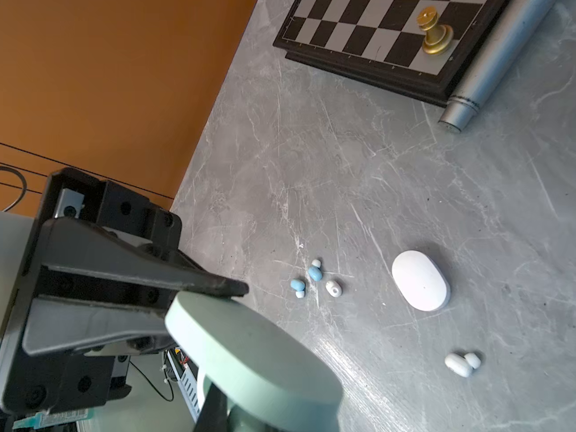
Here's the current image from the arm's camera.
Tell me how far it is between pixel (574, 423) and pixel (11, 106). [inches]
=> 32.8
Camera-to-pixel (49, 89) range in inches?
=> 20.5
camera distance: pixel (11, 106) less than pixel (561, 160)? Write 1 for yes and 0 for no.
=> 0
depth from camera for pixel (292, 306)
[inches]
=> 17.1
By how much does the camera's distance to pixel (257, 192) exceed its distance to pixel (477, 256) in inches?
=> 8.4
How far is pixel (574, 423) from where the picture was taken in inches?
=> 10.1
